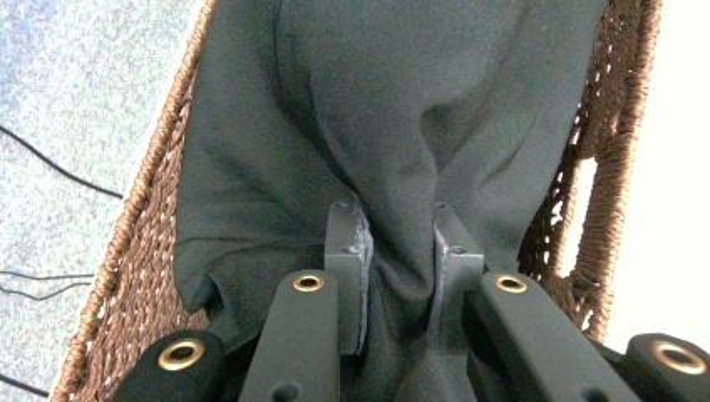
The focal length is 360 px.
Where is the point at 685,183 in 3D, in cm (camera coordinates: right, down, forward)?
(27.5, -1.4, 29.7)

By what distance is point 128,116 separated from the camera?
1.093 meters

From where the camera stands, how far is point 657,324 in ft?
0.922

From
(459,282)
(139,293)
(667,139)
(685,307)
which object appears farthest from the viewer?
(667,139)

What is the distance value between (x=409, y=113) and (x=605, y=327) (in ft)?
0.546

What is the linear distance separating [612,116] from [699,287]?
0.616 feet

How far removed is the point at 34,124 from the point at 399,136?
1464 millimetres

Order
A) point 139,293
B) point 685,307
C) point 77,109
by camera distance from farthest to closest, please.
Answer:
point 77,109 → point 685,307 → point 139,293

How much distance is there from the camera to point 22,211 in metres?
1.079

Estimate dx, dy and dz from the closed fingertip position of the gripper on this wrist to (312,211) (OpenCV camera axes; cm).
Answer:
(-2.4, -0.3, 0.8)

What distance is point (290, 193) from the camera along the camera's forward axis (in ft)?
0.408

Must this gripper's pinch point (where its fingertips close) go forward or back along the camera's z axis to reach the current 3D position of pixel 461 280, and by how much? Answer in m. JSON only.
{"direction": "back", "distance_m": 0.038}

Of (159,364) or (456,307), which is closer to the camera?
(159,364)

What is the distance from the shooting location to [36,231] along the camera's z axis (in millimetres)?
1064

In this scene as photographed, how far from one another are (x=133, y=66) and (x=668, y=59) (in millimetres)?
1287

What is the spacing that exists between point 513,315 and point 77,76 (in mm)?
1454

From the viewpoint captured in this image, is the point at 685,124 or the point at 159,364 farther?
the point at 685,124

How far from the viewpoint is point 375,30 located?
0.078 meters

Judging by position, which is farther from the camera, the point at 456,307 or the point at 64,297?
the point at 64,297

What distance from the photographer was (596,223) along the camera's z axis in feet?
0.633

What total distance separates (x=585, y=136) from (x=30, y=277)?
137.5 centimetres

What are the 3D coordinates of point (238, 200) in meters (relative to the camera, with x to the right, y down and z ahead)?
(-0.043, 0.000, 0.135)

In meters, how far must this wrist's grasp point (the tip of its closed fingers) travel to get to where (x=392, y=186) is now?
0.033

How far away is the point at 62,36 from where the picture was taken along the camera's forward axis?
116.1 cm

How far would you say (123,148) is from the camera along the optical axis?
1.078 meters

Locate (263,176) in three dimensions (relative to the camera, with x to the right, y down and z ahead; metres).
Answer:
(-0.031, -0.008, 0.127)

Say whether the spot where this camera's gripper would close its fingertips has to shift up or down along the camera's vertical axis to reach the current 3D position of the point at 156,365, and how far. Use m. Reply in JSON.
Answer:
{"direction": "down", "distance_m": 0.018}
